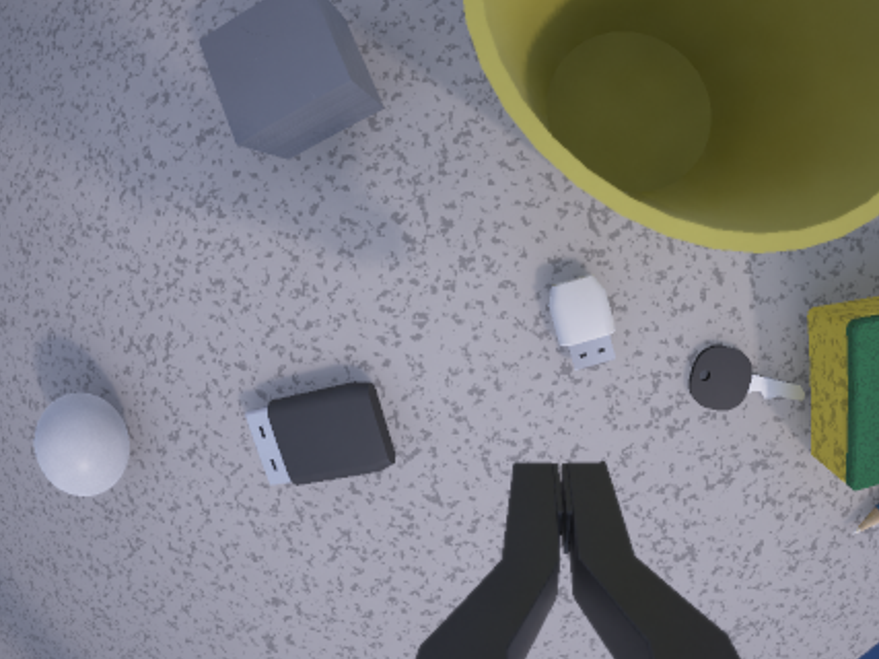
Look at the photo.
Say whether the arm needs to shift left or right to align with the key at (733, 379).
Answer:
right
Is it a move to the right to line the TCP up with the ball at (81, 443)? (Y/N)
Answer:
N
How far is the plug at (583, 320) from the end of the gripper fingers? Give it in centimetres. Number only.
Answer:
7.0
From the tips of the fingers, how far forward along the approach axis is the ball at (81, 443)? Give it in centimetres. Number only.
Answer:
3.6
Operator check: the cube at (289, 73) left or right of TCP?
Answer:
left
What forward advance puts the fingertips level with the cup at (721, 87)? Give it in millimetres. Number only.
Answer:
84
